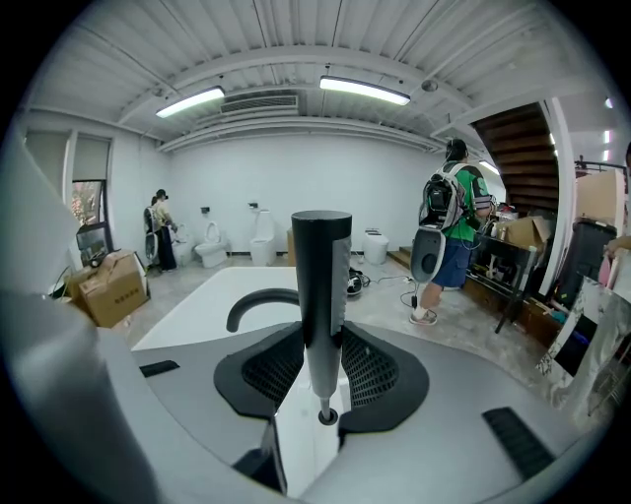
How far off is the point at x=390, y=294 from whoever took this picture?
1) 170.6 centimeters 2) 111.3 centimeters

1) 170.6 centimeters

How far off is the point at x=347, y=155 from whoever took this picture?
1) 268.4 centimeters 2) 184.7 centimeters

1) 268.4 centimeters

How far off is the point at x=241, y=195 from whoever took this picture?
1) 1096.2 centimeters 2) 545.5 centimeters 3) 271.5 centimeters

3) 271.5 centimeters

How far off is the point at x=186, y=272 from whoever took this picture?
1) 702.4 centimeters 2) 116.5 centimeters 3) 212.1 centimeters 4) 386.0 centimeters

3) 212.1 centimeters

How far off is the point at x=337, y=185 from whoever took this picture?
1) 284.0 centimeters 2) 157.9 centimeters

1) 284.0 centimeters

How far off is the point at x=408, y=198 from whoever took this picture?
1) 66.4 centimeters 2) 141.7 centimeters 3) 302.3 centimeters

3) 302.3 centimeters

